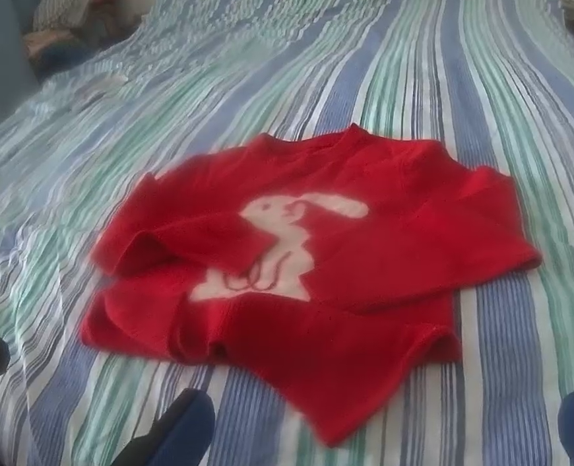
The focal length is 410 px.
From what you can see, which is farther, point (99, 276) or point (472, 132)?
point (472, 132)

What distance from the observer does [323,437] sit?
26.6 centimetres

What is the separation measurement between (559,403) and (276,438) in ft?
0.719

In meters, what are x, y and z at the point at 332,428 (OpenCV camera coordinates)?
(0.028, 0.140, 0.268)

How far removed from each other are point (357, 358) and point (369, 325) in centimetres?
3.2

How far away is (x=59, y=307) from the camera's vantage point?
1.381 ft

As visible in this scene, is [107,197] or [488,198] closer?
[488,198]

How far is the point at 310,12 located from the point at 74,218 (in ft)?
3.600

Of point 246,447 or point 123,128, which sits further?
point 123,128

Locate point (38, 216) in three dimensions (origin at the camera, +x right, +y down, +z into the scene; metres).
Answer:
(-0.418, -0.037, 0.585)

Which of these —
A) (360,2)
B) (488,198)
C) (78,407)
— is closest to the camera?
(78,407)

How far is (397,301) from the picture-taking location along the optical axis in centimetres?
33.7

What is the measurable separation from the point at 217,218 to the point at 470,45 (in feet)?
2.549

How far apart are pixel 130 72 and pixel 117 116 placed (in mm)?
402

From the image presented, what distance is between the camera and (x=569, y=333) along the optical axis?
0.913ft

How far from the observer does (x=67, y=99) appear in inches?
42.66

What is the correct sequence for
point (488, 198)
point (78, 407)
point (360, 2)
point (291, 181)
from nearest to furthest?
point (78, 407) < point (488, 198) < point (291, 181) < point (360, 2)

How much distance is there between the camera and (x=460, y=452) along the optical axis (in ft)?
0.779

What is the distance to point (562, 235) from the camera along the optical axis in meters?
0.363

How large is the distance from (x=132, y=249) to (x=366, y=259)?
0.819 feet

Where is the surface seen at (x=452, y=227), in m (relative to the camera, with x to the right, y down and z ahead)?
(0.163, -0.007, 0.381)

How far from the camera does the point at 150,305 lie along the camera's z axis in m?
0.379

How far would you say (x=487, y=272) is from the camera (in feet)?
1.105
